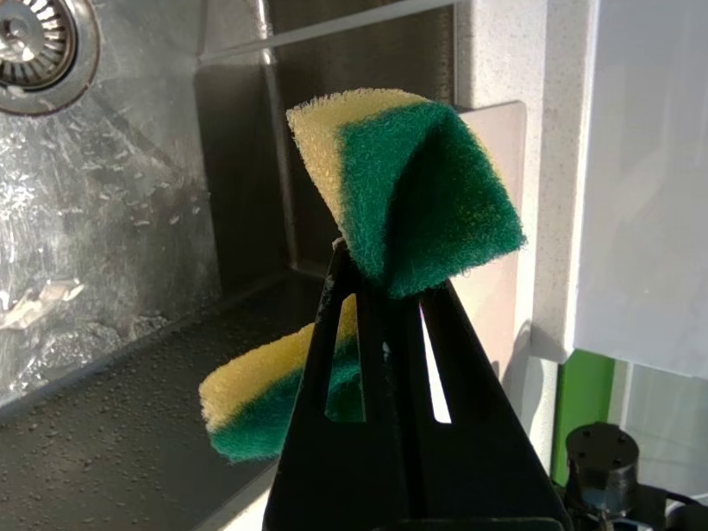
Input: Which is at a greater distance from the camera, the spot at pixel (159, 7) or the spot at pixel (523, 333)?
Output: spot at pixel (523, 333)
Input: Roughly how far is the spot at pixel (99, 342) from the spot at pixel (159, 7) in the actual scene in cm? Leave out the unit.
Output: 28.9
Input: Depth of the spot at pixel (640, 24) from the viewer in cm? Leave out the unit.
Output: 53.8
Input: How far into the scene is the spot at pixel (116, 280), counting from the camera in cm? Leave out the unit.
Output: 47.0
